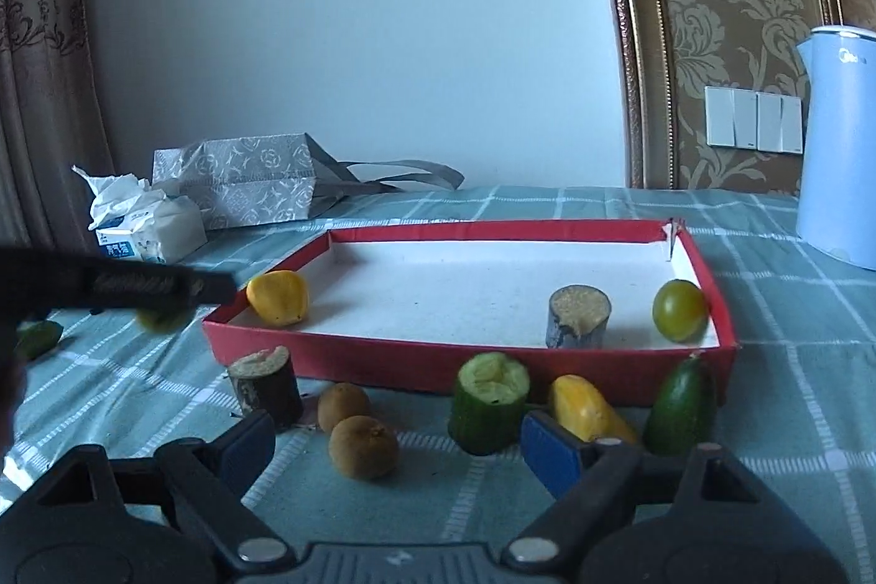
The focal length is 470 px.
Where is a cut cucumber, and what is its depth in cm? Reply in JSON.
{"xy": [488, 403], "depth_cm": 18.6}
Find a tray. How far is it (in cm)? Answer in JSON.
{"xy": [415, 360], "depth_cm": 23.3}
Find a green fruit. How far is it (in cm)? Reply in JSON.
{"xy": [681, 407], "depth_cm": 16.3}
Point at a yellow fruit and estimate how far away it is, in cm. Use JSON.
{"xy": [583, 413], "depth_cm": 16.8}
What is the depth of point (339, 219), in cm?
57.2
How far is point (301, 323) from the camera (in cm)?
34.0
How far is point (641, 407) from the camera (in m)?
0.202
